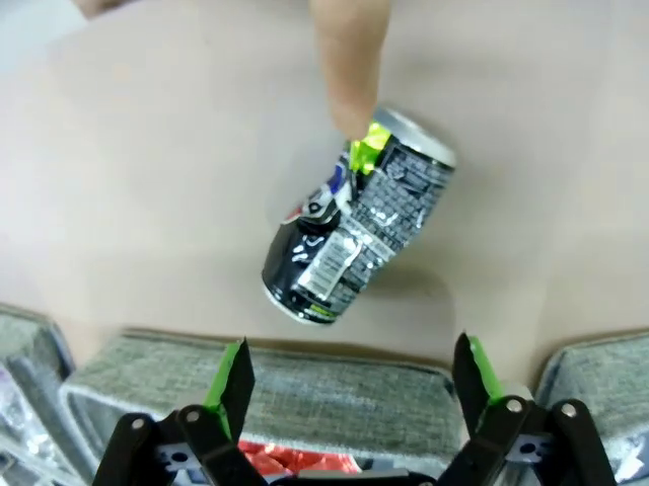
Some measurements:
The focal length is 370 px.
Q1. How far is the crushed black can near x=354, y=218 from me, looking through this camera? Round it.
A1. Roughly 17 centimeters.

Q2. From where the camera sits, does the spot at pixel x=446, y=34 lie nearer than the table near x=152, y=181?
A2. Yes

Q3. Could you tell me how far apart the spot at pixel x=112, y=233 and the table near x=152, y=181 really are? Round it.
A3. approx 6 centimeters

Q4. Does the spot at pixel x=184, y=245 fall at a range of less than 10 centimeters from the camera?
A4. No

